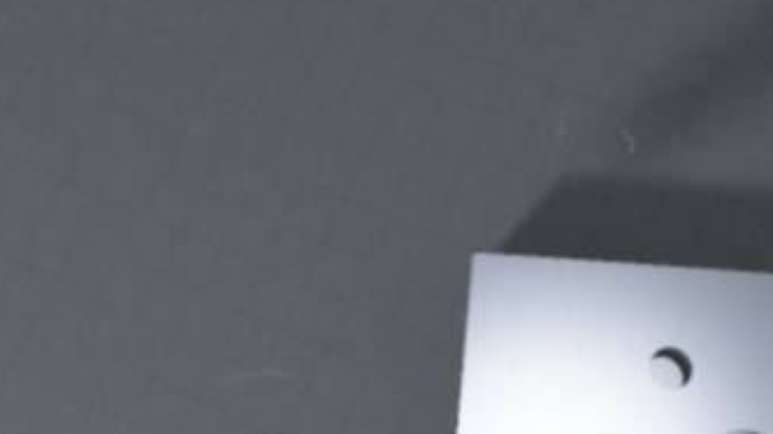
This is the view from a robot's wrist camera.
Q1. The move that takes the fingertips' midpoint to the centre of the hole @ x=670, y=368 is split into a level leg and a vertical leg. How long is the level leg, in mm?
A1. Roughly 52 mm.

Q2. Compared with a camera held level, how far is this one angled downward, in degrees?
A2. Roughly 73 degrees.

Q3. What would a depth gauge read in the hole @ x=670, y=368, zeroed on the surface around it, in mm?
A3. Roughly 14 mm.

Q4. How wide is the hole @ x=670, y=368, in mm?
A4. Roughly 8 mm.

